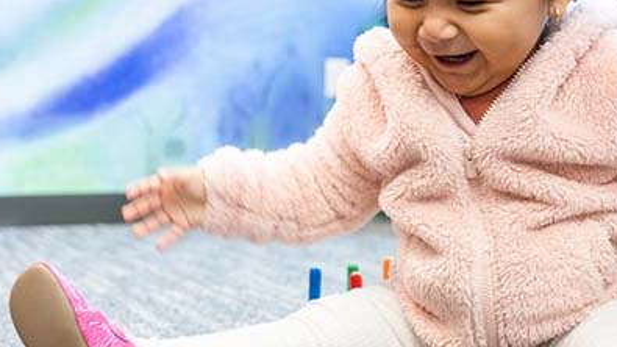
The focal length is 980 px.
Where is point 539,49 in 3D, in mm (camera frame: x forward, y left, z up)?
(747, -179, 96)

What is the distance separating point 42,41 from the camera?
2346mm

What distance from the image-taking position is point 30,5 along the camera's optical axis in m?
2.34

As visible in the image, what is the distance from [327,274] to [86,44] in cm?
115

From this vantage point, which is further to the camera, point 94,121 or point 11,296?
point 94,121

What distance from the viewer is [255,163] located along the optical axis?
0.79 m

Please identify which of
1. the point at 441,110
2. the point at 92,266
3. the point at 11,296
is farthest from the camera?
the point at 92,266

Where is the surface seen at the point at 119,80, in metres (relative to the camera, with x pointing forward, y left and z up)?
(2.41, 0.45, 0.22)

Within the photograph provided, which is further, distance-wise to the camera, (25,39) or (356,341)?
(25,39)

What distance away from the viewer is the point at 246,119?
8.25ft

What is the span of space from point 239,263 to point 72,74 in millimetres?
935

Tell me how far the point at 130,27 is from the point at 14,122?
13.8 inches

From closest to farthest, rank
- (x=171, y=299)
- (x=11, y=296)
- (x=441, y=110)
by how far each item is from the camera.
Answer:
(x=11, y=296), (x=441, y=110), (x=171, y=299)

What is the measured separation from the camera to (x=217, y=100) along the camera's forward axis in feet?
8.19

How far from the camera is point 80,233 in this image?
2.19m

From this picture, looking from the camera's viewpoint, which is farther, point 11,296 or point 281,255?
point 281,255

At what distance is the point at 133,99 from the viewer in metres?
2.42

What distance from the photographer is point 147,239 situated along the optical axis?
212 centimetres

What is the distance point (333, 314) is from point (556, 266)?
175mm

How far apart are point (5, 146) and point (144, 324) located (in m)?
1.36

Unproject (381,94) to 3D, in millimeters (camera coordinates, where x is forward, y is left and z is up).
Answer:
(773, -58, 62)

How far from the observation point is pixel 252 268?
1.57 meters

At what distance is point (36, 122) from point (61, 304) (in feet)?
5.90
